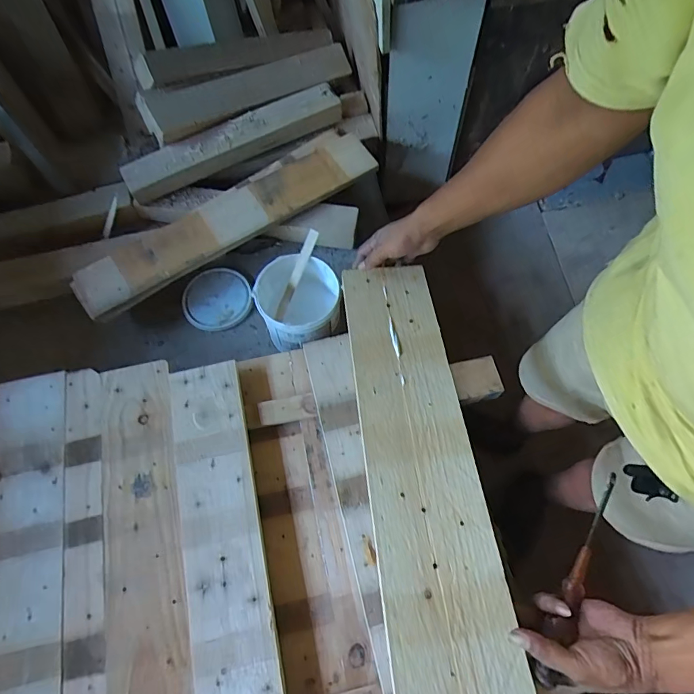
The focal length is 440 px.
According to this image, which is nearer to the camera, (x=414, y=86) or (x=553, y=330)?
(x=553, y=330)

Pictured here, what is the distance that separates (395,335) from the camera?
0.644 metres

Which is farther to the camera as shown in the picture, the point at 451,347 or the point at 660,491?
the point at 451,347

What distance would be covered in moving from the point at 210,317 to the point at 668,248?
3.392ft

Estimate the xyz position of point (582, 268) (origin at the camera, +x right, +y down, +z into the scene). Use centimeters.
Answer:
(82.4, -27.5, 152.8)

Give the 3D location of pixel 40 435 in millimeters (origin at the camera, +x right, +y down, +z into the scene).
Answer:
(-598, 172, 853)

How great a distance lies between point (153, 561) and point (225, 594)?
0.140 metres

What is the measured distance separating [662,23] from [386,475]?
456 mm

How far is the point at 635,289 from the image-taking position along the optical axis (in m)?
0.478

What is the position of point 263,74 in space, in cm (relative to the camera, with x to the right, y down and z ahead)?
(-25.1, -81.8, 131.3)

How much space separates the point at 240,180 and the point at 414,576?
1110 mm

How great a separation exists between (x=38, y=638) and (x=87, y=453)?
0.990 feet

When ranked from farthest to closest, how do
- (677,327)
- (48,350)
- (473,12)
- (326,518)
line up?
1. (48,350)
2. (473,12)
3. (326,518)
4. (677,327)

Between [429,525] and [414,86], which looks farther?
[414,86]

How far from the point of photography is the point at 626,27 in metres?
0.273

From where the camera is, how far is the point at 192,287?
3.881 feet

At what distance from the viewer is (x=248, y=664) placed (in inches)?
27.45

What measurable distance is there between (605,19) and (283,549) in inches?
32.56

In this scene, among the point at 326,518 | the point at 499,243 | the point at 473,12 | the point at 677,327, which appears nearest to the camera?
the point at 677,327

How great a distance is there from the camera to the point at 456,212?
21.71 inches

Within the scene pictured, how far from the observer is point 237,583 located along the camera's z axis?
2.431 feet

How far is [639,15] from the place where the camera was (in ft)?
0.857

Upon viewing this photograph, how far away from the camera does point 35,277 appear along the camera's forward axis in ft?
3.791
